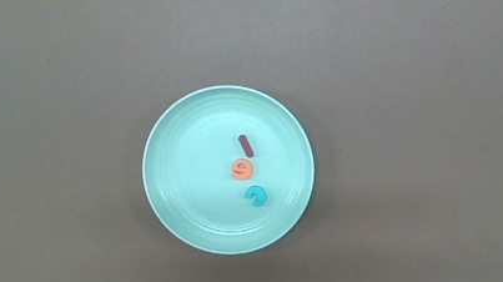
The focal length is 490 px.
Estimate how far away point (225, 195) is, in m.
0.577
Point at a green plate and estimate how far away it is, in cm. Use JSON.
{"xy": [222, 212], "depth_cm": 57.8}
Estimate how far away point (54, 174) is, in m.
0.578
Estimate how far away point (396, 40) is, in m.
0.564
